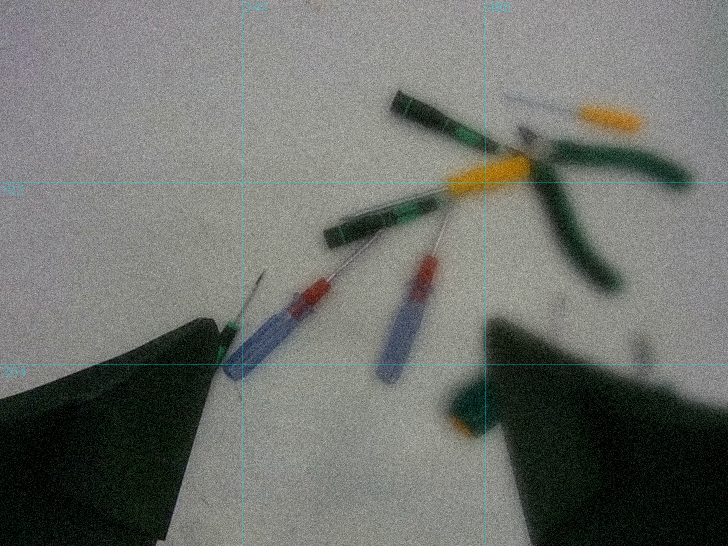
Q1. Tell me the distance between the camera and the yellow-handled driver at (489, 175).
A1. 355 millimeters

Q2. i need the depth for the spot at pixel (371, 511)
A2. 331 millimeters

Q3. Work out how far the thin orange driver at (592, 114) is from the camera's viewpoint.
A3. 373 millimeters

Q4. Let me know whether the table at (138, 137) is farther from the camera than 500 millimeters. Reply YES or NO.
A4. NO

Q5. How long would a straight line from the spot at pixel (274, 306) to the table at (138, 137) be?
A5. 186 millimeters

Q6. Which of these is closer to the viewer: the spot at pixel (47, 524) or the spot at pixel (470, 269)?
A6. the spot at pixel (47, 524)

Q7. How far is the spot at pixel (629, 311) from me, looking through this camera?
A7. 355 millimeters

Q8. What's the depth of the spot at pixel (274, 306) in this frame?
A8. 351 millimeters

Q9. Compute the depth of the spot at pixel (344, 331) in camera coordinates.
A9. 349 millimeters

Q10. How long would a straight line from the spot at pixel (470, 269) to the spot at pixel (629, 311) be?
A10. 133 millimeters

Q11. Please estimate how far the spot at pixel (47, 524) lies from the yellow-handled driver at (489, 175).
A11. 343 millimeters

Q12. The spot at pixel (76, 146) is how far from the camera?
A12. 369 millimeters

